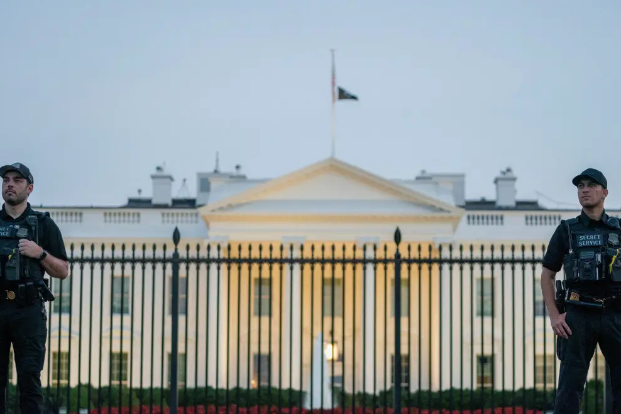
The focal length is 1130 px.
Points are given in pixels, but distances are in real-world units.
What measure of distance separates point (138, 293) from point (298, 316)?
21.7ft

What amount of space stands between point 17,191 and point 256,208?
37.1 metres

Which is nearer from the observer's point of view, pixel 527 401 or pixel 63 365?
pixel 527 401

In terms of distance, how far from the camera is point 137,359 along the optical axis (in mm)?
38863

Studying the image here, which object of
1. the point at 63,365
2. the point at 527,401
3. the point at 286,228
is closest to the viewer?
the point at 527,401

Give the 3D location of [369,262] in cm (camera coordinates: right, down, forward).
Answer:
(60, 56, 1151)

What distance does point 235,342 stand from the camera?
40228 mm

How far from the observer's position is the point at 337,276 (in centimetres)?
3929

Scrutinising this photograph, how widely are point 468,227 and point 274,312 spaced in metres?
8.61

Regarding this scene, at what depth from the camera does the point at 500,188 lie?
171 feet

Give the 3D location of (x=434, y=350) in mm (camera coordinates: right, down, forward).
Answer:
(4485, 5178, 40917)

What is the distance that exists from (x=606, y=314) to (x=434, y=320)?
3538 cm

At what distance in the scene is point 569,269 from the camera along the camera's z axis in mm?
6675

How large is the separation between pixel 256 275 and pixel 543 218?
38.3ft

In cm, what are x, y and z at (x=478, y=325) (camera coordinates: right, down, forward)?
(622, 441, 4207)

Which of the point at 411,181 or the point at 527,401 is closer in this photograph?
the point at 527,401

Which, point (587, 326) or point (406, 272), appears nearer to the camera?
point (587, 326)

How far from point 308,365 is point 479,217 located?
10413mm

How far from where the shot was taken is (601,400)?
1015 inches

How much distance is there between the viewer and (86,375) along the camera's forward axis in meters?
37.7

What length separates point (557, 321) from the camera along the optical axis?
6.70 metres

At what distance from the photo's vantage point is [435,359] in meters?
41.0

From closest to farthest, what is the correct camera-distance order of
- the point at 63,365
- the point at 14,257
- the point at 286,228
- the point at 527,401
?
the point at 14,257
the point at 527,401
the point at 63,365
the point at 286,228
